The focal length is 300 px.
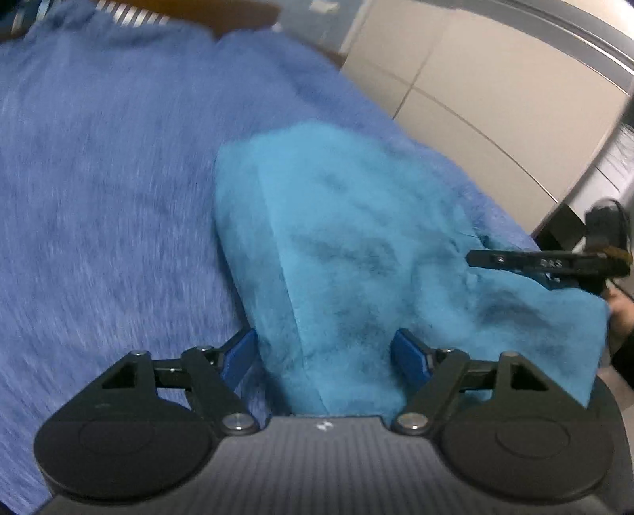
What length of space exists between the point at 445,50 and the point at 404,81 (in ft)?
1.185

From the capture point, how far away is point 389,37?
1.595 m

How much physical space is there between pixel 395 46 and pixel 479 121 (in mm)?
881

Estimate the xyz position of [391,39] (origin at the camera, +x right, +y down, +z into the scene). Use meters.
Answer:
(0.466, -1.556, 1.584)

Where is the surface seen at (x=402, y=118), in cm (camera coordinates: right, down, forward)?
(48.7, -89.8, 163.7)

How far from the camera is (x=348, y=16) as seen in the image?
167.7 centimetres

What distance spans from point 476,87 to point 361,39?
115.4 cm

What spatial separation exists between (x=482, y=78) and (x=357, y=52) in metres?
1.145

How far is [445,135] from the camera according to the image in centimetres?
142.0

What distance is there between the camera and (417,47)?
1.438m

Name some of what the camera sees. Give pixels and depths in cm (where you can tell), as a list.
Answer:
- large teal garment (357, 253)
- blue blanket (98, 197)
- pale wardrobe (476, 79): 117.3 cm

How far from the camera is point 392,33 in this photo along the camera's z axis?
1.559 m

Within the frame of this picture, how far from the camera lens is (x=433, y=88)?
1410 mm

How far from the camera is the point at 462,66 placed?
121.6cm

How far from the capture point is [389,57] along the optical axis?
5.356ft
